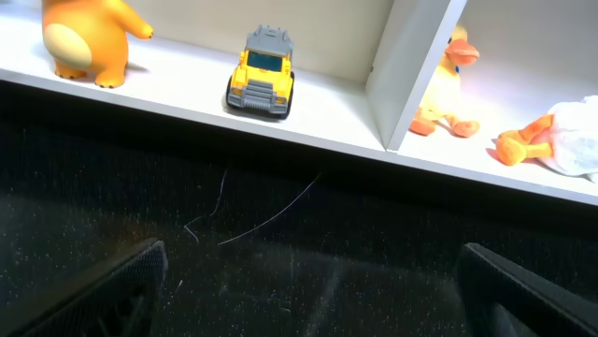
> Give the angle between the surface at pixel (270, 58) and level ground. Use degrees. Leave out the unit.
88
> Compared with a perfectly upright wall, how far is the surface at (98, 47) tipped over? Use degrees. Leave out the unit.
1
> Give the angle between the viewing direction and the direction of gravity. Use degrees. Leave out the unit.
55
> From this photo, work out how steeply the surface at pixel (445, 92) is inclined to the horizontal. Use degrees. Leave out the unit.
62
